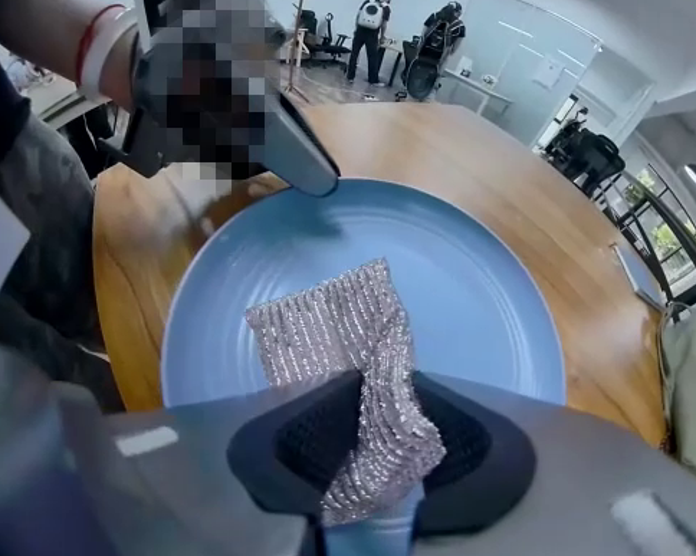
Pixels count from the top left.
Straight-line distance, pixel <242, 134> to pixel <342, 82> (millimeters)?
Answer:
4244 millimeters
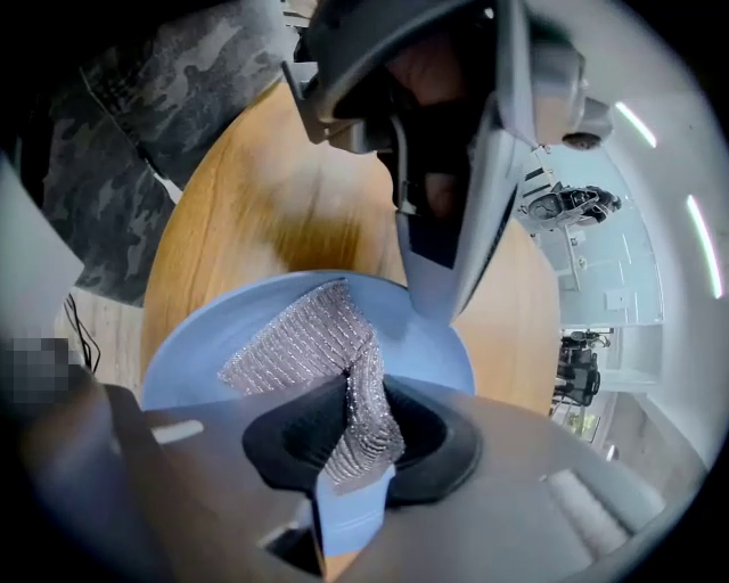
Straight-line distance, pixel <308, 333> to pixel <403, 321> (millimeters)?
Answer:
70 millimeters
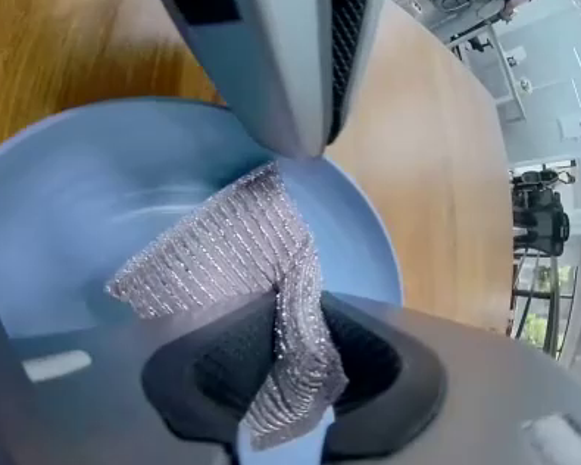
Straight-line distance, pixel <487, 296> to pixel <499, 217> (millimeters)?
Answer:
190 millimeters
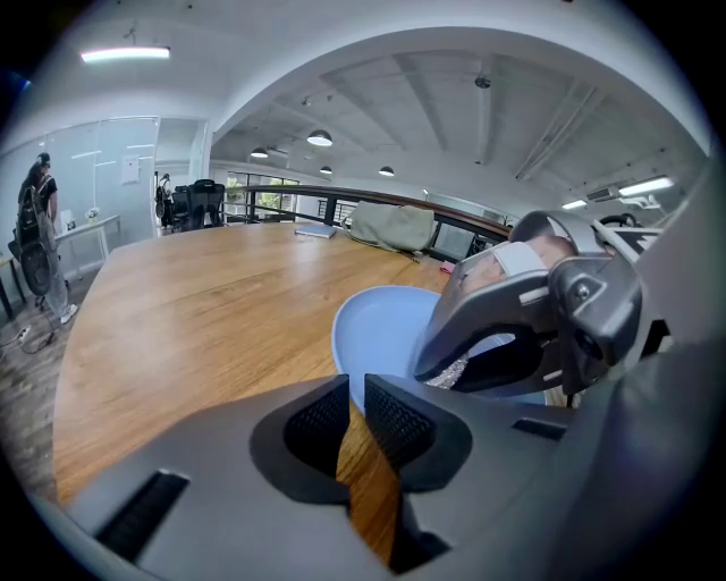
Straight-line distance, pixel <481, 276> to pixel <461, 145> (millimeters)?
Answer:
5849 millimeters
